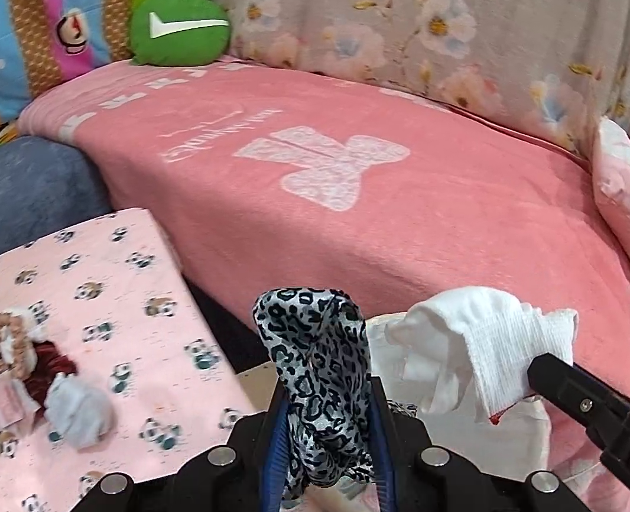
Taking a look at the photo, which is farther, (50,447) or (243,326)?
(243,326)

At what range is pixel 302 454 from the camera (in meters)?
0.097

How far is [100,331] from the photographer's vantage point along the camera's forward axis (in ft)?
1.057

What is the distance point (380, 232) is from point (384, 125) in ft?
1.215

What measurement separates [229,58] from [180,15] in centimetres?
24.6

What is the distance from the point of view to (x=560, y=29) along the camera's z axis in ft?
1.922

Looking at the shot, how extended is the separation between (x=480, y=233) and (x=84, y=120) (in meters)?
0.803

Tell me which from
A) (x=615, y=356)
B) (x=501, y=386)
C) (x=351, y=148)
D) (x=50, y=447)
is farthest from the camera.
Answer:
(x=351, y=148)

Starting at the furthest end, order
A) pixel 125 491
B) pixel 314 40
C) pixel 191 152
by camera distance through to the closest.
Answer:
pixel 314 40
pixel 191 152
pixel 125 491

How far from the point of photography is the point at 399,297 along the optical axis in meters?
0.415

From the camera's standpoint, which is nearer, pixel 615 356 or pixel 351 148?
pixel 615 356

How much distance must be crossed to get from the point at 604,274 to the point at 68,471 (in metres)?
0.711

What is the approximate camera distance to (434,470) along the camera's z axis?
0.065m

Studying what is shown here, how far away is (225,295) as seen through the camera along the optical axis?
57.6 cm

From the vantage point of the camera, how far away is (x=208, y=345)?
0.330 metres

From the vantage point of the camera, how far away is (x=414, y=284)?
398 millimetres

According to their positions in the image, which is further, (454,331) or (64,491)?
(64,491)

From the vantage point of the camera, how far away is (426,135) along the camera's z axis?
27.31 inches

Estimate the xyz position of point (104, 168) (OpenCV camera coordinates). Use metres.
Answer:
(-0.416, -0.182, 0.622)

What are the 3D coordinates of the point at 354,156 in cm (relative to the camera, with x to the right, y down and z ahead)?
(6.3, -16.3, 57.5)

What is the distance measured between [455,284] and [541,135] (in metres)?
0.676

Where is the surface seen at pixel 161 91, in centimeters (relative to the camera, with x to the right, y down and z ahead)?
(-37.5, -40.7, 76.9)

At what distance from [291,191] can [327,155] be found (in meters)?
0.132
